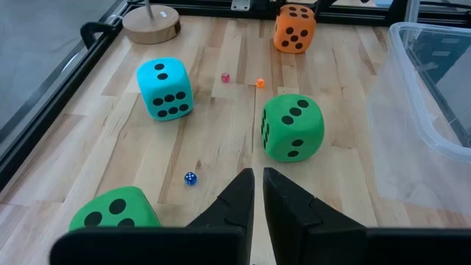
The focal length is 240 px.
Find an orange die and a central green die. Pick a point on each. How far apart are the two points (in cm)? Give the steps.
Orange die: at (295, 24), depth: about 51.0 cm
Central green die: at (291, 114), depth: about 33.8 cm
Difference across the image: about 21.3 cm
Depth difference = 51.0 - 33.8 = 17.2 cm
Total distance = sqrt(difference across the image^2 + depth difference^2) = sqrt(21.3^2 + 17.2^2) = 27.4 cm
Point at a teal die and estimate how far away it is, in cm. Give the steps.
Location: (163, 76)
Opposite edges: (156, 58), (174, 118)
Size in the image = sqrt((174 - 156)^2 + (118 - 58)^2) = 63 px
Actual size: about 10.5 cm
Distance = focal length * actual size / size in the image = 240 * 10.5 / 63 = 40.0 cm
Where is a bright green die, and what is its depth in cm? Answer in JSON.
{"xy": [120, 208], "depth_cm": 24.9}
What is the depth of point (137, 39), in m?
0.575
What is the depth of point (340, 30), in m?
0.637
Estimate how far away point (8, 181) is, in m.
0.351
